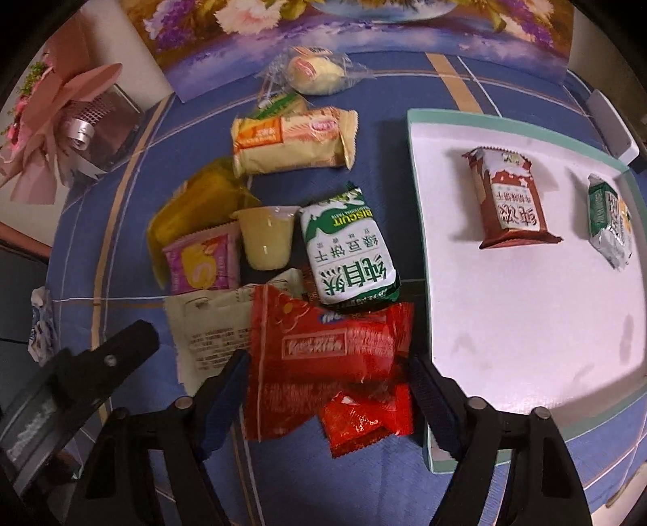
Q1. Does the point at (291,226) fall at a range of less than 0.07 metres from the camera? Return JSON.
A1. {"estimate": false}

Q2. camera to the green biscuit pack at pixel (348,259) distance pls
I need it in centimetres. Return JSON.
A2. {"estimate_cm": 12.7}

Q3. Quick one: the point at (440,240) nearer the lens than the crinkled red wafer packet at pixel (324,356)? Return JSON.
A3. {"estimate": false}

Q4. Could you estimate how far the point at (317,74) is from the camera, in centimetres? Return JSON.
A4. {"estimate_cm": 15.5}

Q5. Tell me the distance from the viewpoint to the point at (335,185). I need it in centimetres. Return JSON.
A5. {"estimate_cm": 17.3}

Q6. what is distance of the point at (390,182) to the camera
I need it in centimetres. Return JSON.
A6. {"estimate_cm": 16.5}

